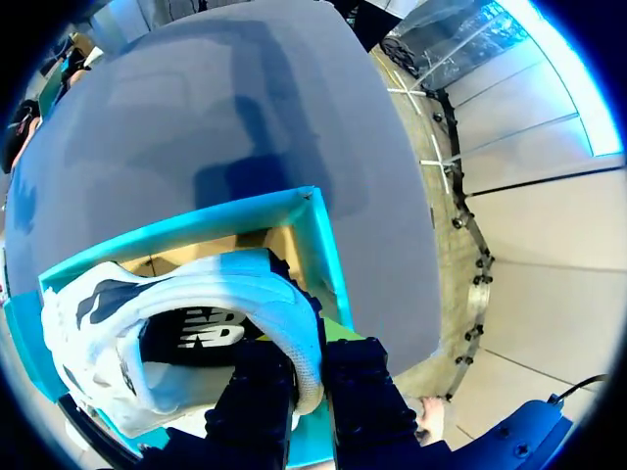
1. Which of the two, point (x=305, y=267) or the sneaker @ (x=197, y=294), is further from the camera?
Point (x=305, y=267).
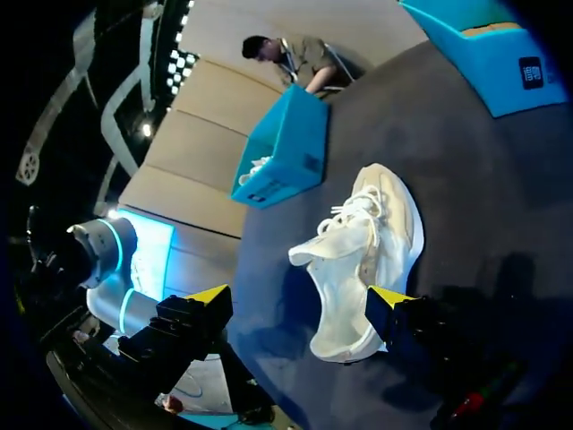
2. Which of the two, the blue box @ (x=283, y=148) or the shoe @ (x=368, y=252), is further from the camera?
The blue box.
